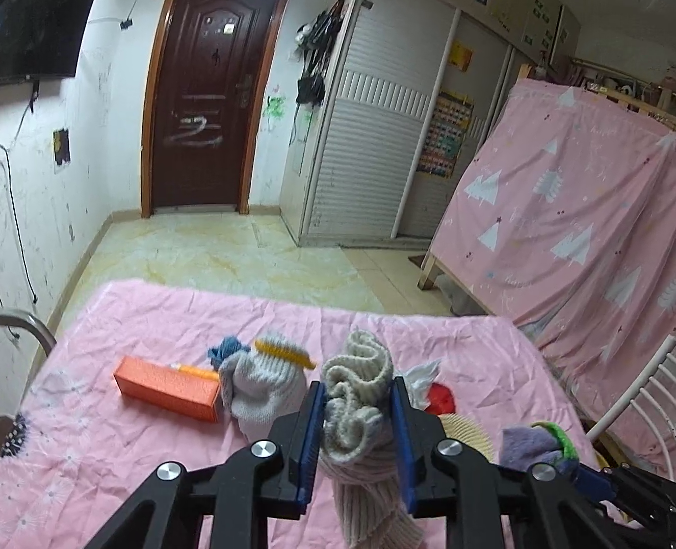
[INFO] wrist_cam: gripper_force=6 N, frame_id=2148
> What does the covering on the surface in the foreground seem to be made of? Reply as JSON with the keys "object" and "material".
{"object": "surface covering", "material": "fabric"}
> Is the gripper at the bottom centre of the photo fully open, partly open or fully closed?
Partly open
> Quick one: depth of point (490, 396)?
Roughly 0.278 metres from the viewpoint.
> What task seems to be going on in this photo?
Picking up or handling socks
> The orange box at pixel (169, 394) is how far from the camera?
The camera is 0.194 metres from the orange box at pixel (169, 394).
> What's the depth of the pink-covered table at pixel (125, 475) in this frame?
About 0.144 metres.
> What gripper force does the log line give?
6 N
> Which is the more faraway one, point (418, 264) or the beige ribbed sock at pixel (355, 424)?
It's point (418, 264).
